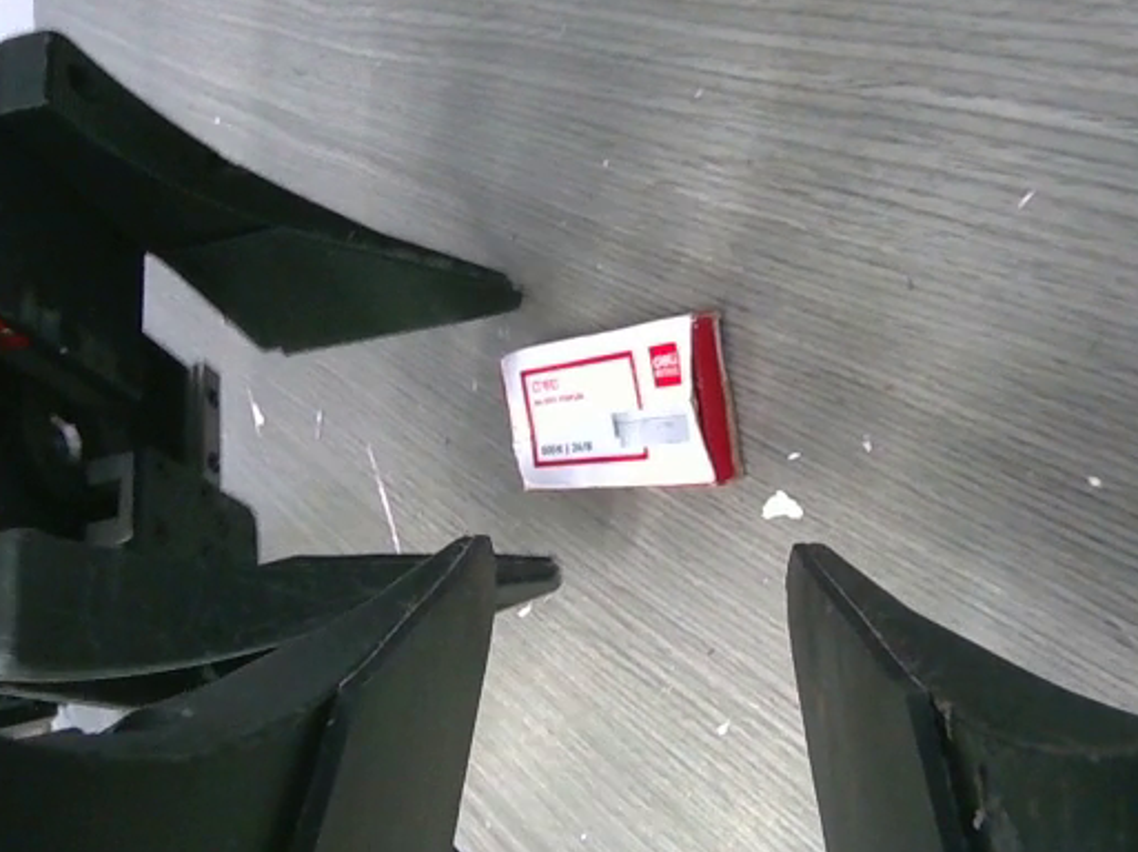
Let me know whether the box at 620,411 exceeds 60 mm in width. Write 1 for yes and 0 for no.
0

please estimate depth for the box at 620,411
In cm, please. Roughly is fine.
Around 21 cm.

